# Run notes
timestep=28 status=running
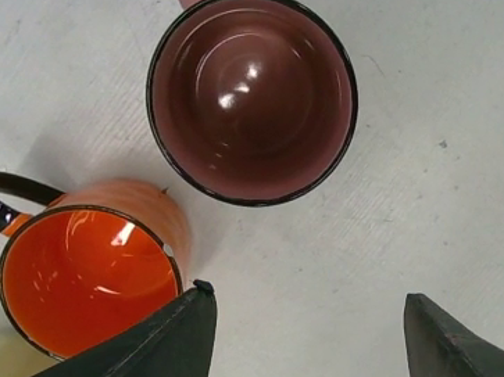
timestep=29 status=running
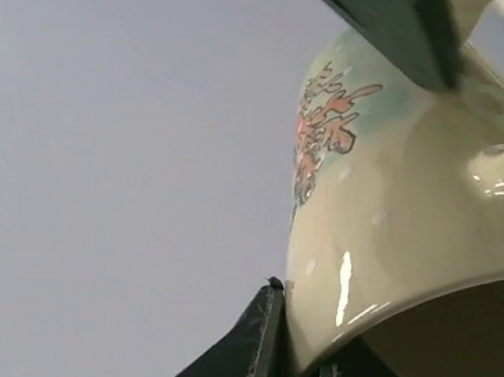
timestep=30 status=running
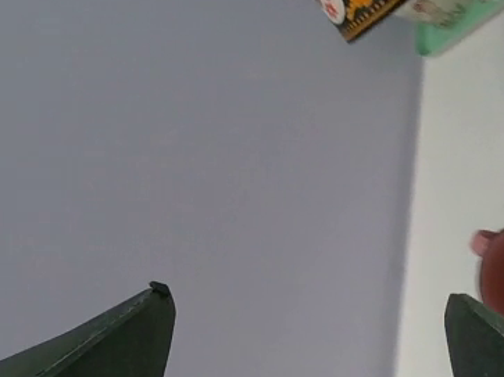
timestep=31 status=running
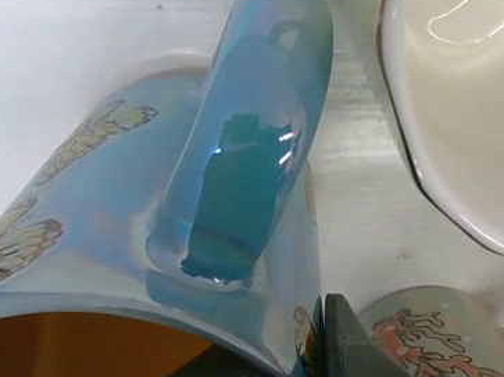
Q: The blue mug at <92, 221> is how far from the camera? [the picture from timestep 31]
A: The blue mug at <92, 221> lies at roughly 107 mm from the camera.
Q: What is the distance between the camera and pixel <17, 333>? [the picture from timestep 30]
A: Pixel <17, 333> appears at a camera distance of 648 mm.
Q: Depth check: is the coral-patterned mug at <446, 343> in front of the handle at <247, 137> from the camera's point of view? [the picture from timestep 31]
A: no
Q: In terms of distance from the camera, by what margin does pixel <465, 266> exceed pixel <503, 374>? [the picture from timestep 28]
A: The range offset of pixel <465, 266> beyond pixel <503, 374> is 287 mm.
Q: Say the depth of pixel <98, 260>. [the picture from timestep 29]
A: From where the picture was taken, pixel <98, 260> is about 675 mm away.
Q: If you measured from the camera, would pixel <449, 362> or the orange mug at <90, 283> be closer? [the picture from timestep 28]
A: Between pixel <449, 362> and the orange mug at <90, 283>, the one that comes first in depth is pixel <449, 362>.
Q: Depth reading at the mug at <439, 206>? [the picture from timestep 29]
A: The mug at <439, 206> is at a depth of 98 mm.
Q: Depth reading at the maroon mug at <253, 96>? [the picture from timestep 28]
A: The depth of the maroon mug at <253, 96> is 338 mm.
